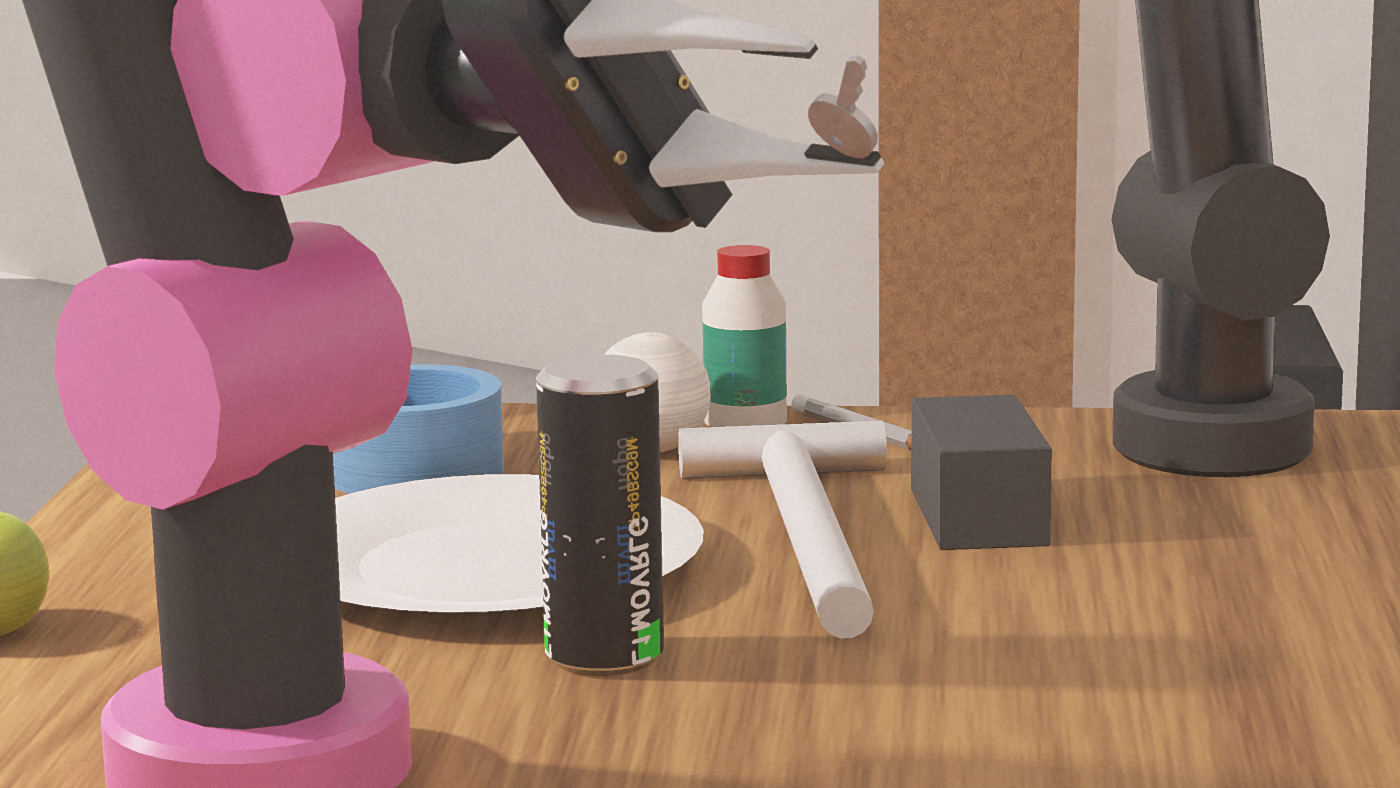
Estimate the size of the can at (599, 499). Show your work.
Actual size: about 14.0 cm
Opposite edges: (596, 354), (603, 675)
Apparent size = sqrt((603 - 596)^2 + (675 - 354)^2) = 321 px
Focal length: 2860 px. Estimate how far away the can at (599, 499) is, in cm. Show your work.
Distance = focal length * actual size / apparent size = 2860 * 14.0 / 321 = 124.7 cm
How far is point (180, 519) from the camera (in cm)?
109.0
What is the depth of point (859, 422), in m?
1.54
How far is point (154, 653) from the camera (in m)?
1.29
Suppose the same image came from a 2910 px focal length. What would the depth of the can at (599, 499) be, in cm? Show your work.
Distance = focal length * actual size / apparent size = 2910 * 14.0 / 321 = 126.9 cm
